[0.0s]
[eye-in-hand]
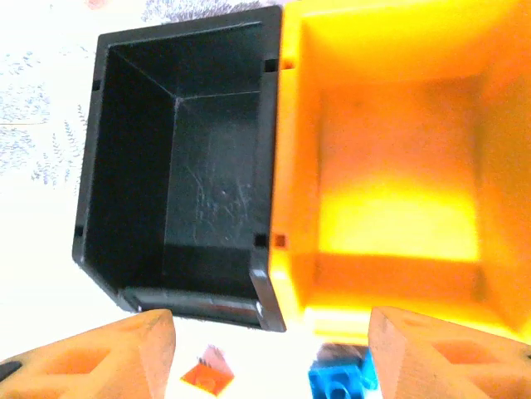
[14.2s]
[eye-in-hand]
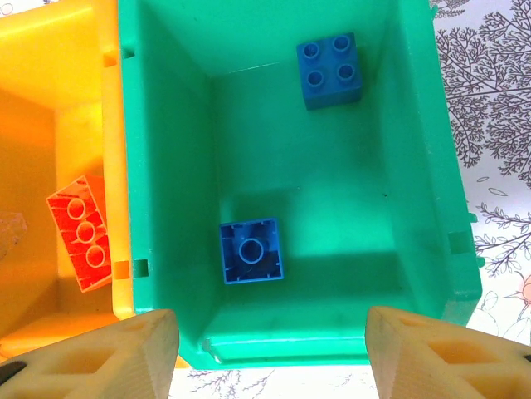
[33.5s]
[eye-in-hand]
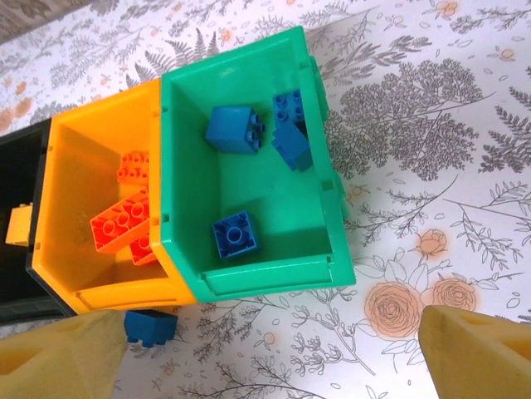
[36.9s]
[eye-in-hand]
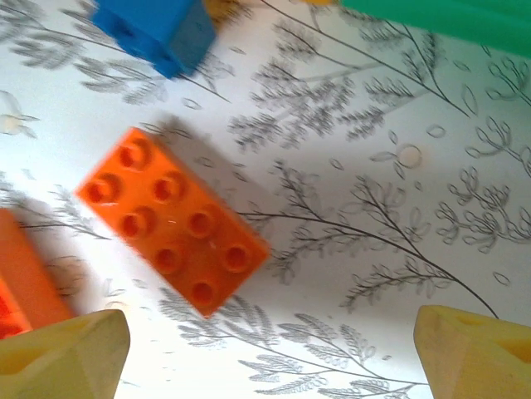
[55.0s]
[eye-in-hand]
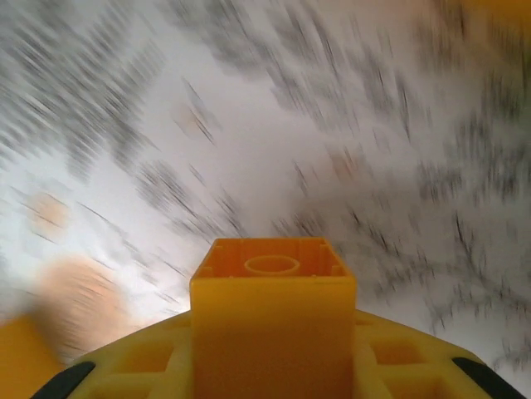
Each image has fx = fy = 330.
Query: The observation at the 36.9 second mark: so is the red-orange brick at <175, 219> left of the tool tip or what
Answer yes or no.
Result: yes
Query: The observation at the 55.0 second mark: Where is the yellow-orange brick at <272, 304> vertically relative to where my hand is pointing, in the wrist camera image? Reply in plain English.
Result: In the gripper frame, the vertical correction needed to align with the yellow-orange brick at <272, 304> is 2.9 centimeters up.
